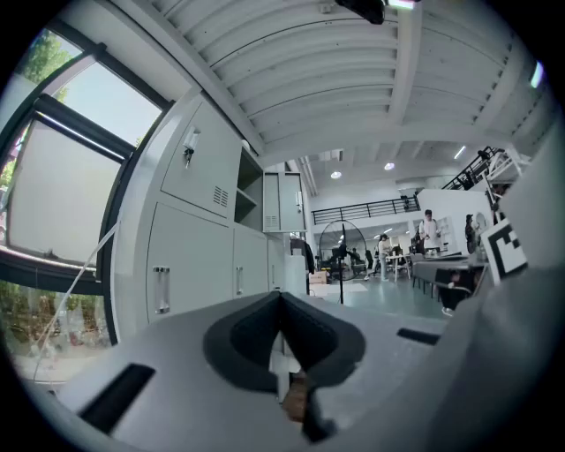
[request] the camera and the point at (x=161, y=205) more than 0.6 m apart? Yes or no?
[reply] no
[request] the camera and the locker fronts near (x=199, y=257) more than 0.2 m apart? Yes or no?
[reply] yes
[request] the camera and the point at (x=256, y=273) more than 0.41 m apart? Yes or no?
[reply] yes
